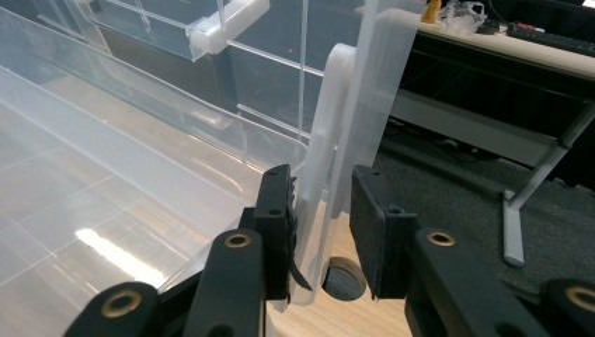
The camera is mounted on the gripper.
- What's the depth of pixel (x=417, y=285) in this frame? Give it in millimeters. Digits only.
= 72
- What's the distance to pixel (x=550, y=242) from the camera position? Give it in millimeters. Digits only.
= 1324
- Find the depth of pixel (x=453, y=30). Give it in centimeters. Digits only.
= 91.5
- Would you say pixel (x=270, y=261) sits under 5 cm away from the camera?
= no
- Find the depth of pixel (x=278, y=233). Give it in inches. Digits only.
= 3.0
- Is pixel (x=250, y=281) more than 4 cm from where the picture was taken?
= yes
